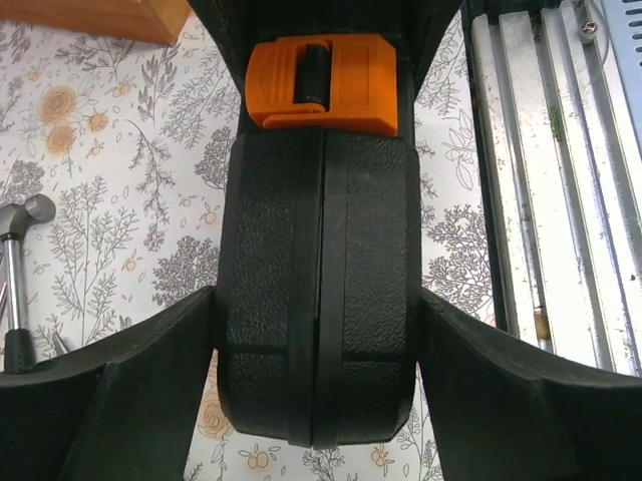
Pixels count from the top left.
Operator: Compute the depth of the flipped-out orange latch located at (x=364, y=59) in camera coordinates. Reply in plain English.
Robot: The flipped-out orange latch located at (x=364, y=59) is at a depth of 0.136 meters.
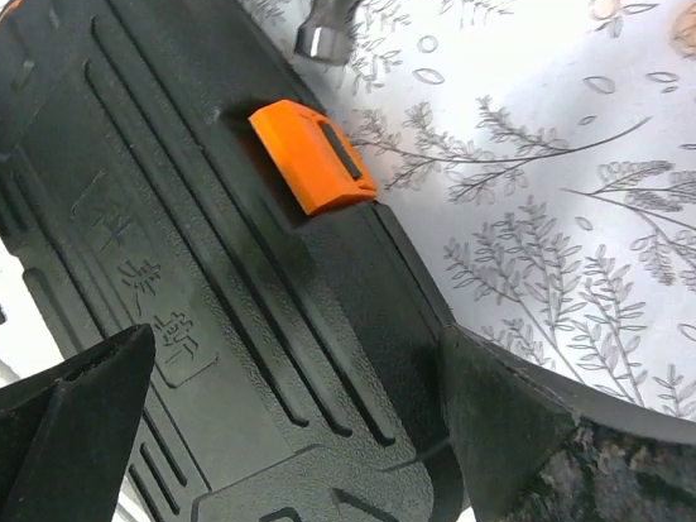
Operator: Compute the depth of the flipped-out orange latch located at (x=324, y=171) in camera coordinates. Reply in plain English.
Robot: The flipped-out orange latch located at (x=324, y=171) is at a depth of 0.148 meters.
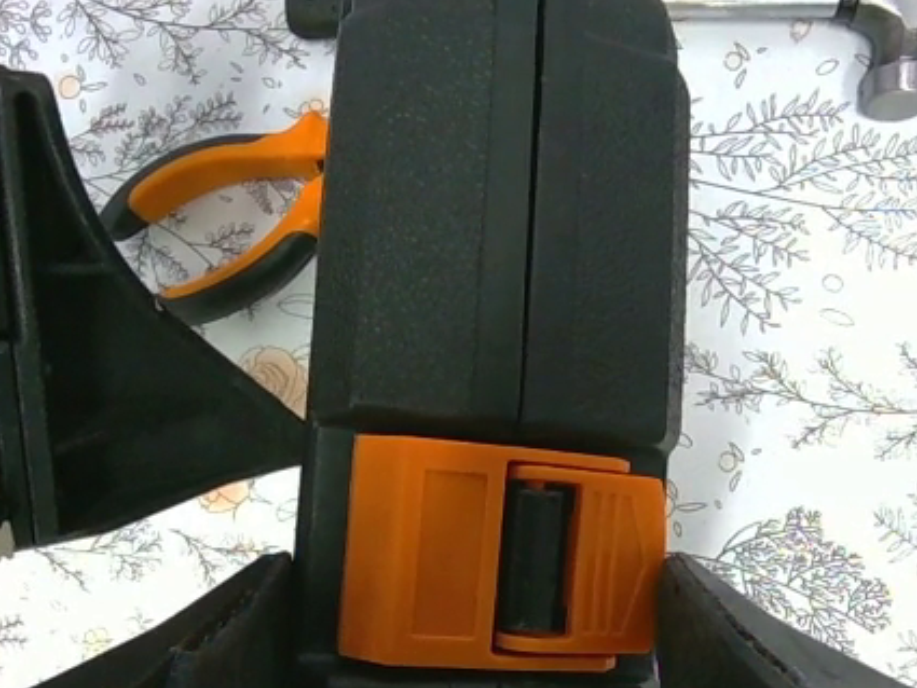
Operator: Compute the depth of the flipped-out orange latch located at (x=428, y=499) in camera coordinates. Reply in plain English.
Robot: The flipped-out orange latch located at (x=428, y=499) is at a depth of 0.126 meters.
